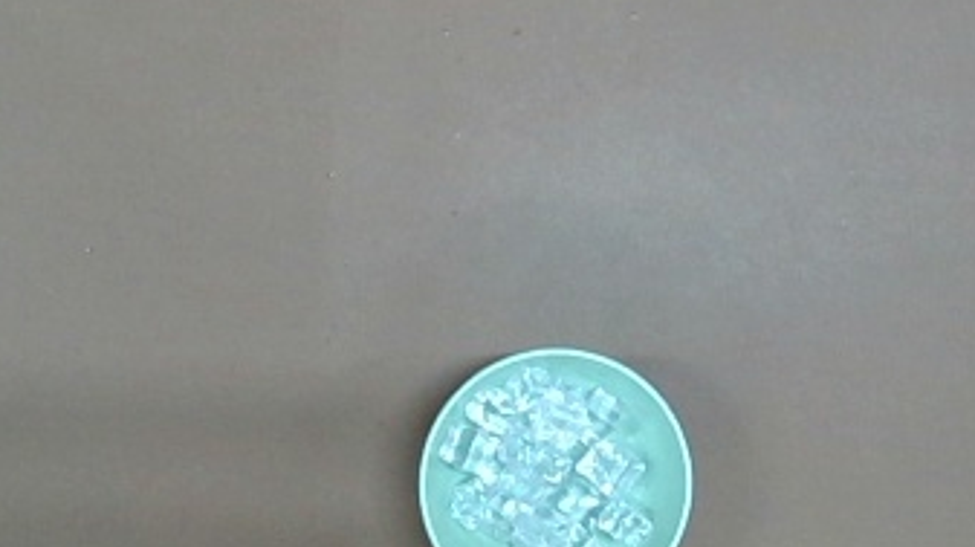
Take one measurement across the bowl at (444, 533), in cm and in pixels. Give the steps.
Actual span ≈ 13.9 cm
Edges: (418, 484), (692, 484)
Span in pixels = 692 - 418 = 274 px
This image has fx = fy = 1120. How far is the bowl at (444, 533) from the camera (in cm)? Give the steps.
Depth = focal length × actual span / span in pixels = 1120 × 13.9 / 274 = 56.8 cm
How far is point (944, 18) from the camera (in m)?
0.608
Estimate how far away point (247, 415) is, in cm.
59.3
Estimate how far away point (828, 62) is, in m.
0.605
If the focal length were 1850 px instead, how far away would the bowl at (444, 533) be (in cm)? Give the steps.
Depth = focal length × actual span / span in pixels = 1850 × 13.9 / 274 = 93.9 cm
